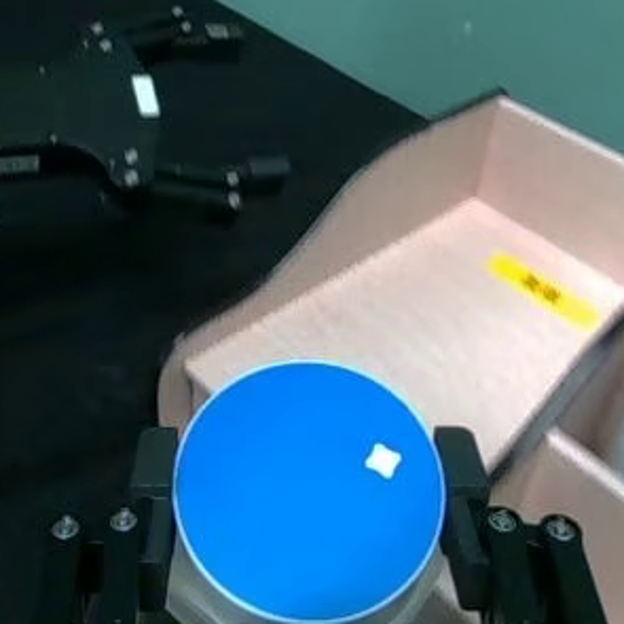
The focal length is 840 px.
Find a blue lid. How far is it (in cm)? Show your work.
Pixel: (307, 472)
Endpoints: (176, 493), (443, 493)
Size in pixels = 443 - 176 = 267 px
Actual size ≈ 4.7 cm
Depth = focal length × actual size / size in pixels = 840 × 4.7 / 267 = 14.8 cm
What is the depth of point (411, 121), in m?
0.610
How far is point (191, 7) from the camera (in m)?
0.758
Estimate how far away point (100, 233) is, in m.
0.490
